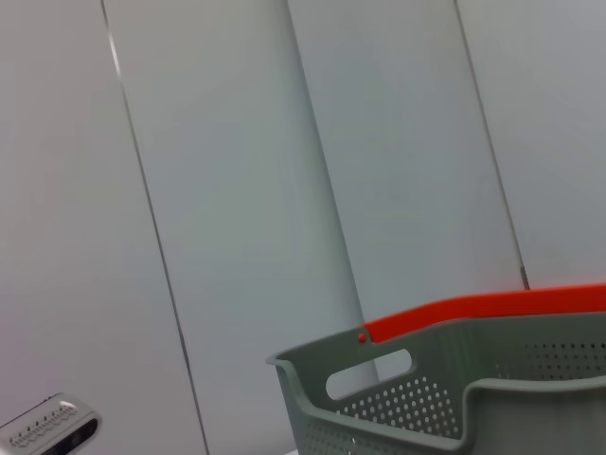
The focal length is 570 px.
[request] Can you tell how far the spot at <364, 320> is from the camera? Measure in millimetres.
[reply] 974
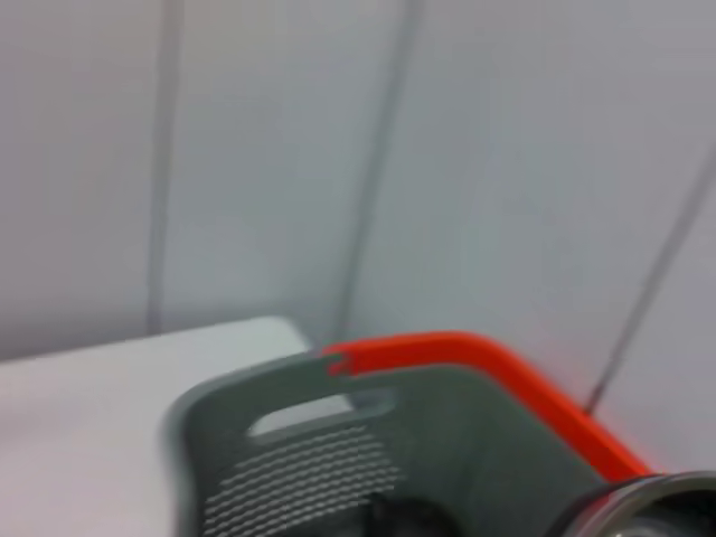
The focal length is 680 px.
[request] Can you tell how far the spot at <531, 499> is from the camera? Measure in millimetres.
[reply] 480
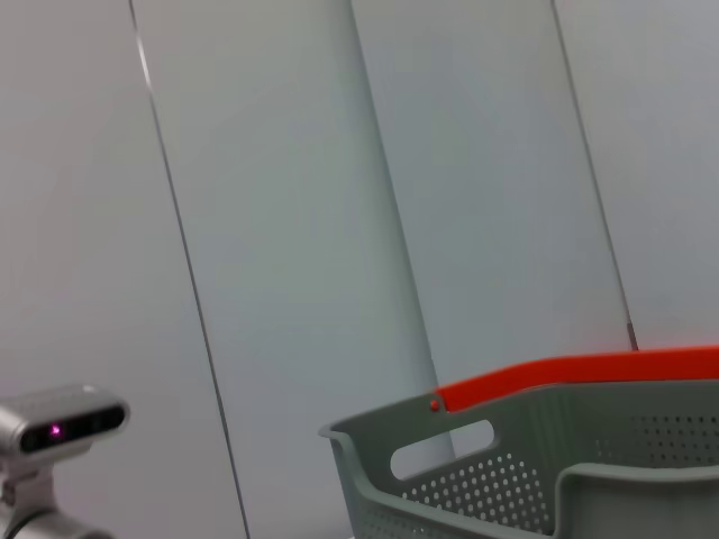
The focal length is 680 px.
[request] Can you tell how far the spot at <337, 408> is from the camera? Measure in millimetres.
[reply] 909
